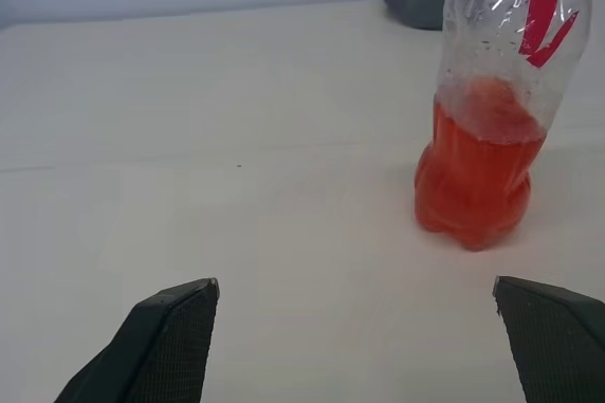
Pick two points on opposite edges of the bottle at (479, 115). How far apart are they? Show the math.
True size ≈ 5.1 cm
Edges: (433, 108), (548, 127)
Apparent size = √((548 - 433)² + (127 - 108)²) = 117 px
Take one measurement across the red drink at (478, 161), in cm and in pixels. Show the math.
True size ≈ 5.1 cm
Edges: (427, 148), (528, 175)
Apparent size = √((528 - 427)² + (175 - 148)²) = 105 px
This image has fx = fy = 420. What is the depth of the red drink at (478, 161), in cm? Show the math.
Distance from the camera = focal length × true size / apparent size = 420 × 5.1 / 105 = 20.4 cm
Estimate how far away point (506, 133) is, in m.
0.18
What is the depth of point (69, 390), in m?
0.06
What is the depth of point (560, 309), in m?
0.08
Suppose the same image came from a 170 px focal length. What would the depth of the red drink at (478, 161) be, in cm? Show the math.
Distance from the camera = focal length × true size / apparent size = 170 × 5.1 / 105 = 8.3 cm
